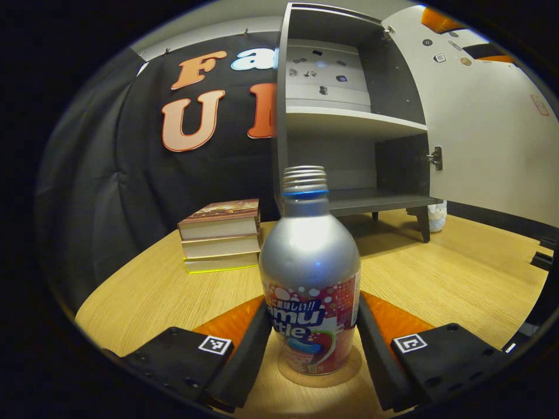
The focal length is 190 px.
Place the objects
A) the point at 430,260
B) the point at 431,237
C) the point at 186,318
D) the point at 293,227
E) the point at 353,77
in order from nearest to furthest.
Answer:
the point at 293,227 → the point at 186,318 → the point at 430,260 → the point at 431,237 → the point at 353,77

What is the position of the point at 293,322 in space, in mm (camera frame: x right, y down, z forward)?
(4, 71, 88)

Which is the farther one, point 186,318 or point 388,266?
point 388,266

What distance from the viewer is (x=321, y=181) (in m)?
0.100

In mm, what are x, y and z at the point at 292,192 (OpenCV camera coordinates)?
(7, -10, 100)

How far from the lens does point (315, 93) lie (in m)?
0.531

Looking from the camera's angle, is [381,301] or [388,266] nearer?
[381,301]

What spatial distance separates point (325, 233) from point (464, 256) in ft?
1.437

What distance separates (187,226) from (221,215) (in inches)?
3.28

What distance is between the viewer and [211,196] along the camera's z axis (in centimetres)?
74.7

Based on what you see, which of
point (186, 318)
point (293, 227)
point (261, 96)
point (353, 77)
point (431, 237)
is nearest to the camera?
point (293, 227)

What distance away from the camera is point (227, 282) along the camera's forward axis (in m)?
0.335

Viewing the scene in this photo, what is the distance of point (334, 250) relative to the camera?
0.090 m

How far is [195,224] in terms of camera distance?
0.368 metres

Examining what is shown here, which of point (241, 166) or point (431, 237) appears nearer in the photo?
point (431, 237)

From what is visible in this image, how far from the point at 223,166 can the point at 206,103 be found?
1.144ft

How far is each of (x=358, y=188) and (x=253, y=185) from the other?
1.314 feet

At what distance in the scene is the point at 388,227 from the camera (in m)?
0.533

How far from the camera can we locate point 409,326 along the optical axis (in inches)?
2.54

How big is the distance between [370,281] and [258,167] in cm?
60.4

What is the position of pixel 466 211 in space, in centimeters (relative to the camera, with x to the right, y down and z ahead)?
(75.7, 0.4, 48.6)

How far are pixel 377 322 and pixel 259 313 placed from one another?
74 millimetres

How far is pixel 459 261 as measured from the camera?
25.1 cm
